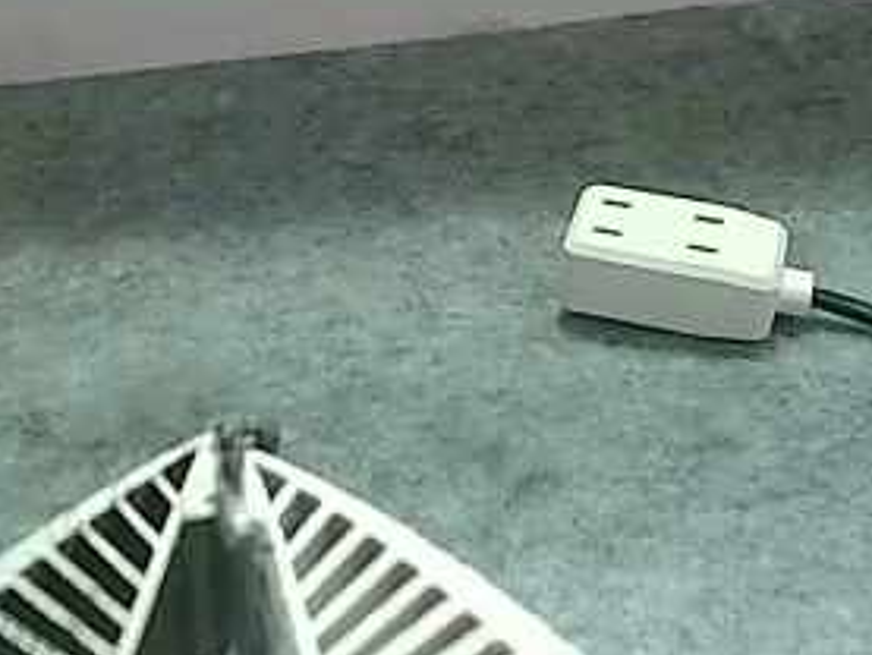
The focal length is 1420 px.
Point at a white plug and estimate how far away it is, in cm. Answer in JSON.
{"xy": [653, 259], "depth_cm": 32.4}
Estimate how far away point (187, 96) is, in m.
0.46
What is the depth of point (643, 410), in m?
0.31
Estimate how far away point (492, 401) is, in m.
0.32
